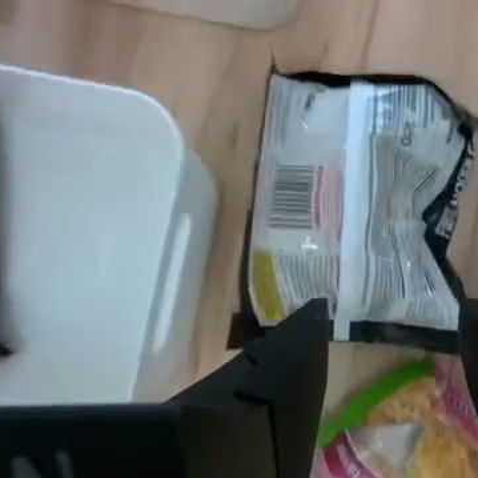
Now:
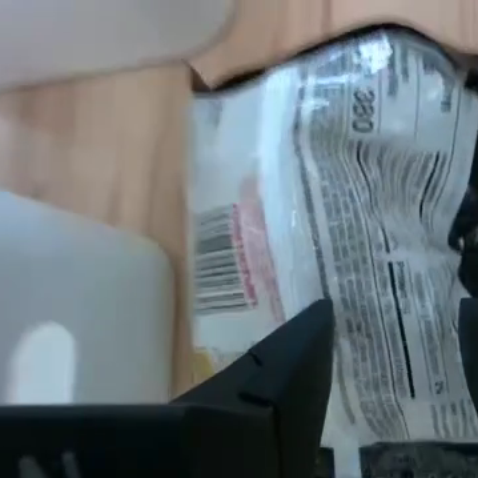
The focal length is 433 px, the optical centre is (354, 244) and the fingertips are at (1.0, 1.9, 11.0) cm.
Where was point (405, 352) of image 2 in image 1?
[401, 272]
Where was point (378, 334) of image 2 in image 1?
[389, 262]
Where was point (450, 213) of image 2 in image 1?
[429, 200]
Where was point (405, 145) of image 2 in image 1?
[421, 158]
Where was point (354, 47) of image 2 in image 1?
[407, 89]
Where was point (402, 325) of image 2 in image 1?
[399, 258]
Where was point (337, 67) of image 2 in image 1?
[396, 99]
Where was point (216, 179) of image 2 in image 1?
[305, 145]
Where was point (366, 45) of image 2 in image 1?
[414, 91]
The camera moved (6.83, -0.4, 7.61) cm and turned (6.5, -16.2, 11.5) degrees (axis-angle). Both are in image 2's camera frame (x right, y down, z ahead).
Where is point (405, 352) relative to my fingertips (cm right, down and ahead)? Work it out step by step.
In image 1: (401, 272)
Lens distortion: small
Corrected for the turn = (401, 272) rotated by (-6.5, 16.2, -11.5) degrees = (544, 302)
Shift in x = 544 - 405 = 139 px
Pixels from centre = 544 - 354 = 190 px
Depth = (focal length × move right - pixels from centre × move ahead) / shift = (433 × 6.83 - 190 × 7.61) / 139 = (2957.39 - 1445.9) / 139 = 1511.49 / 139 = 10.9 cm
Right of the camera = (x - centre x) × depth / focal length = (405 - 354) × 10.9 / 433 = 1.3 cm
Down from the camera = (y - centre y) × depth / focal length = (352 - 244) × 10.9 / 433 = 2.7 cm
From the fingertips = (right, down, depth) - fingertips = (1.3, 2.7, 10.9) - (1.0, 1.9, 11.0) = (0.3, 0.8, -0.1) cm
Between the fingers? yes
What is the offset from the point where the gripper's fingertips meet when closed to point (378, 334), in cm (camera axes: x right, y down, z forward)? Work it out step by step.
In image 1: (389, 262)
Lens distortion: small
Corrected for the turn = (389, 262) rotated by (-6.5, 16.2, -11.5) degrees = (527, 294)
Shift in x = 527 - 378 = 149 px
Pixels from centre = 527 - 354 = 173 px
Depth = (focal length × move right - pixels from centre × move ahead) / shift = (433 × 6.83 - 173 × 7.61) / 149 = (2957.39 - 1316.53) / 149 = 1640.86 / 149 = 11.0 cm
Right of the camera = (x - centre x) × depth / focal length = (378 - 354) × 11.0 / 433 = 0.6 cm
Down from the camera = (y - centre y) × depth / focal length = (334 - 244) × 11.0 / 433 = 2.3 cm
From the fingertips = (right, down, depth) - fingertips = (0.6, 2.3, 11.0) - (1.0, 1.9, 11.0) = (-0.4, 0.4, 0.0) cm
Between the fingers? yes
